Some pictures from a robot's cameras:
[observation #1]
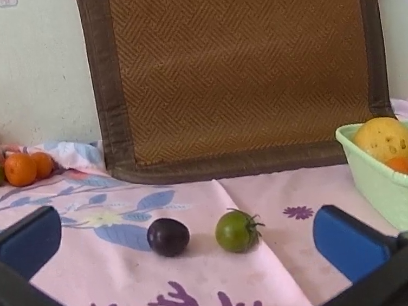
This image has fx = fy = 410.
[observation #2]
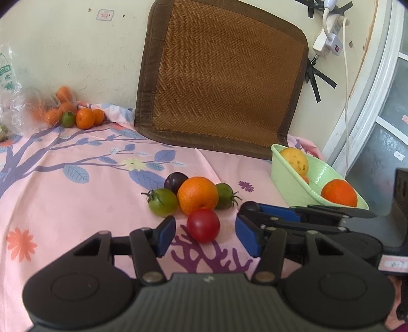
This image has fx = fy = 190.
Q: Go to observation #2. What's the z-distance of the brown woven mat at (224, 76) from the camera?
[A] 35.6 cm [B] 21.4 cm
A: A
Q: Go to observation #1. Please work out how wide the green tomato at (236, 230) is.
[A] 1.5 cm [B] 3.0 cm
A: B
